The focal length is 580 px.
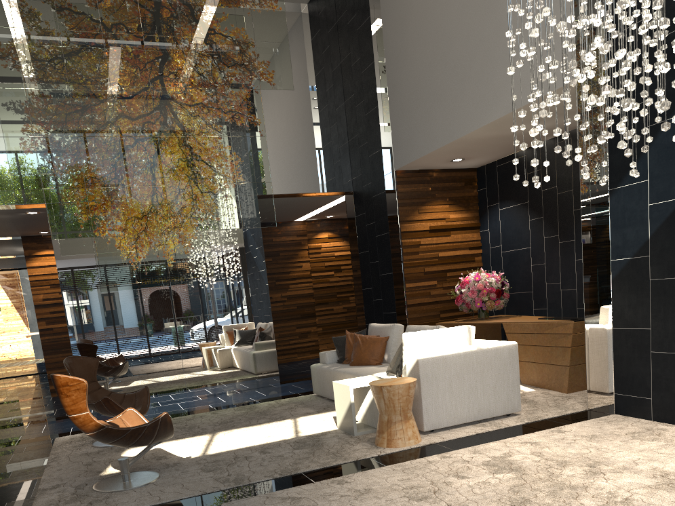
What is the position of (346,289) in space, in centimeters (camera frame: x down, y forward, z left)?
(77, 1247, -20)

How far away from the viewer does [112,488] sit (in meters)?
4.08

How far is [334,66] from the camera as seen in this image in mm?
9600

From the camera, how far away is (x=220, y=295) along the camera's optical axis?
8.56m

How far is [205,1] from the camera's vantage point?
26.2 ft

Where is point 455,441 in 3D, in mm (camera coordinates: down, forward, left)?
(1487, 4514, -956)

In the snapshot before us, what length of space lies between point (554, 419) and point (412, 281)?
3.57 m

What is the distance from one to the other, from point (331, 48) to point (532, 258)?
14.5 ft

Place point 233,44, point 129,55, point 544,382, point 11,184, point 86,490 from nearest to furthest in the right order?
point 86,490 < point 544,382 < point 11,184 < point 129,55 < point 233,44

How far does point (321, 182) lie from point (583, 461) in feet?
21.1

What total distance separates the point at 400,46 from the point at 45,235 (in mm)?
6694

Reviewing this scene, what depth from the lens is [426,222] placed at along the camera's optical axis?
838 centimetres

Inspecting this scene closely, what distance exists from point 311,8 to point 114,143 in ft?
12.5

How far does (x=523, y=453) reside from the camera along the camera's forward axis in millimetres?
3973

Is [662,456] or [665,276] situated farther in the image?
[665,276]

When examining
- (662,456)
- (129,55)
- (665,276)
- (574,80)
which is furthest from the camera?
(129,55)

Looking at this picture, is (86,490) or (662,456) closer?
(662,456)

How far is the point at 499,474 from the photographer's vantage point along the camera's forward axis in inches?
141

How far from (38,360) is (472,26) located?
14.0 meters

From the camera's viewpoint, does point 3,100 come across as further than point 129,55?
No

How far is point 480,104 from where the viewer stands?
21.4ft

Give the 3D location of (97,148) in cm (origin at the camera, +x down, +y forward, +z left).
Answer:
(-117, 729, 280)

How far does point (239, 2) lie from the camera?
8156 mm
